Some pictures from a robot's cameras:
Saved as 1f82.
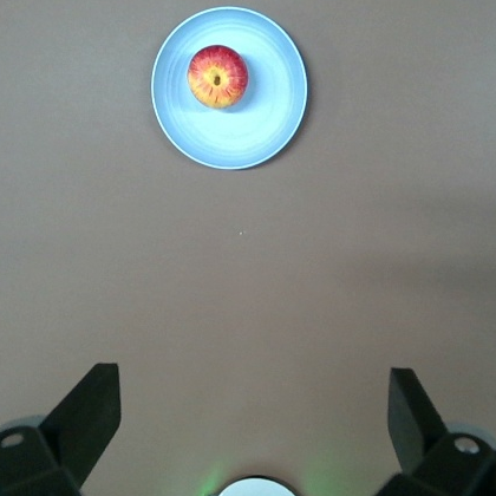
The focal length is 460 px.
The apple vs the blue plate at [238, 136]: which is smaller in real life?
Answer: The apple.
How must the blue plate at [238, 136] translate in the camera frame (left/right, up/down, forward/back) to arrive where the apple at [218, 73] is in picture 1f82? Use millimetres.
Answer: Left by 19 mm; up by 62 mm; back by 65 mm.
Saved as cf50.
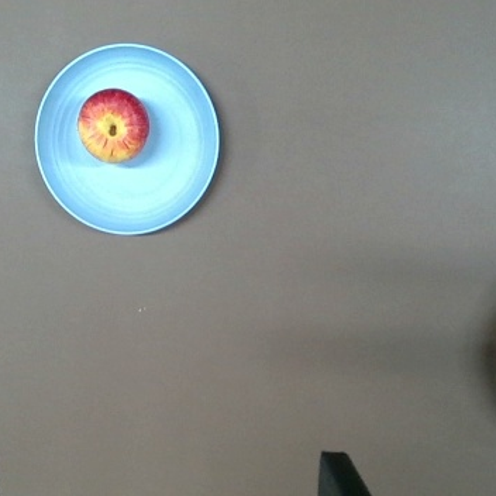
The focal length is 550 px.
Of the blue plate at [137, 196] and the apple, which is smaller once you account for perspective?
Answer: The apple.
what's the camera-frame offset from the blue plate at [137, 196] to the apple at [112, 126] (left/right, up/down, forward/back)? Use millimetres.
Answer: Left by 19 mm; up by 61 mm; back by 63 mm.
